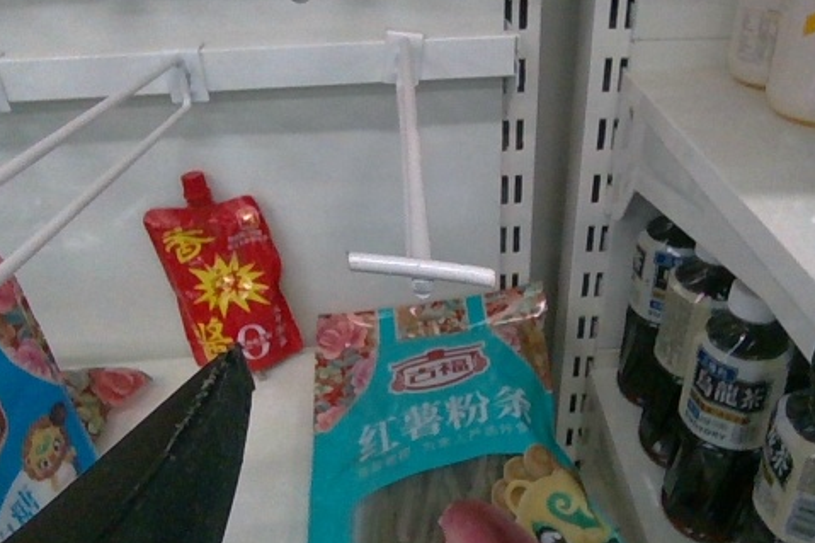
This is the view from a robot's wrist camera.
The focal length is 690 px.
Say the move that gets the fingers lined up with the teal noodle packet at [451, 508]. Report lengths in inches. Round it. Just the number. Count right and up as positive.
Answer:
[-1, -11]
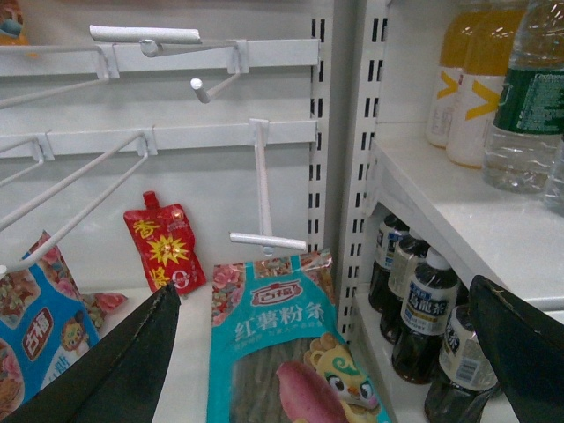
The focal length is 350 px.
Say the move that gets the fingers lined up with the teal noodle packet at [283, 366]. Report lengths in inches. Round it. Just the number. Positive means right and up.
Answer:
[-1, -11]
